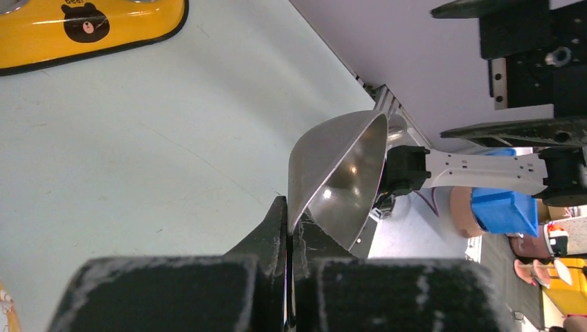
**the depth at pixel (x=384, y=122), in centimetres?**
19.0

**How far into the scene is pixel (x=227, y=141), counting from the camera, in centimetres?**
48.4

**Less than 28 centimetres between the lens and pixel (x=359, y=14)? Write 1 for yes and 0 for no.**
0

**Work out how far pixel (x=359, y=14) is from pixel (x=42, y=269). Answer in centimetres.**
74.1

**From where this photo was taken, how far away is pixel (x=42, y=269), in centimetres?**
31.2

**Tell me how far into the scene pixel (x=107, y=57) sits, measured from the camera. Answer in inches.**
15.9

